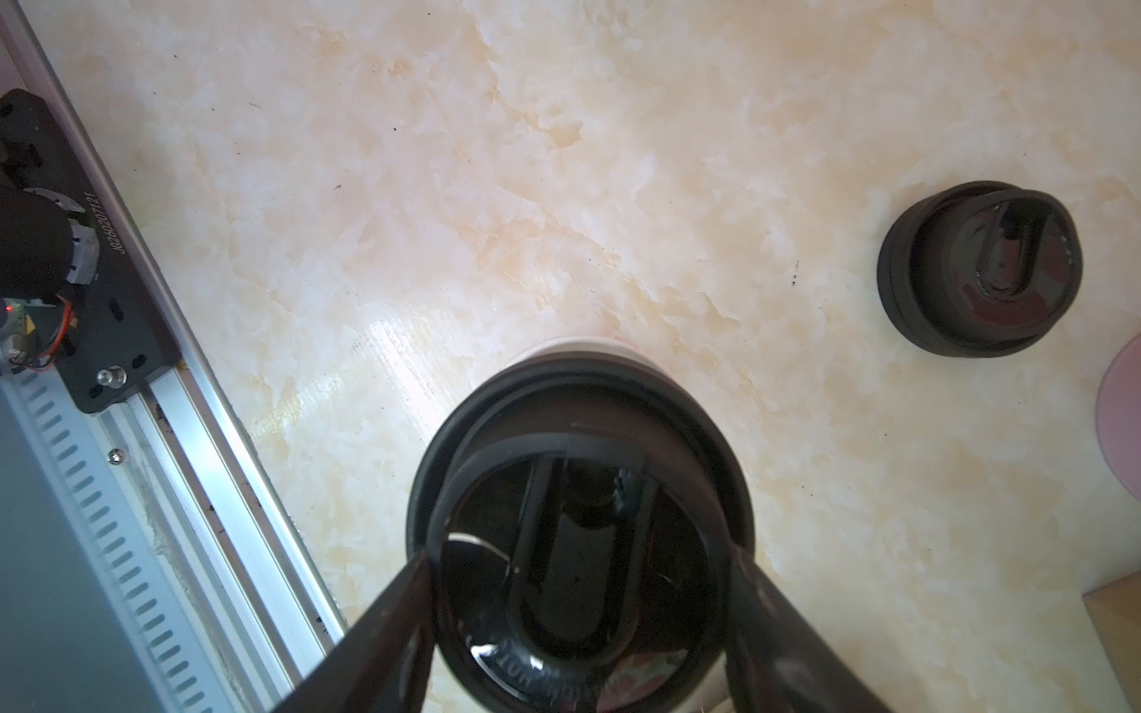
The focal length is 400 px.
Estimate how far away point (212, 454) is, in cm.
26.1
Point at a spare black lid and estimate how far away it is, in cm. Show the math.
Position in the image: (980, 269)
Opposite edges: (979, 181), (979, 357)
Span in pixels = 357 - 181 = 176 px
Actual span ≈ 9.0 cm
Distance from the camera = focal length · actual span / span in pixels = 400 · 9.0 / 176 = 20.5 cm
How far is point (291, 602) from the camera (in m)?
0.258
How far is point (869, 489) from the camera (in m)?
0.239
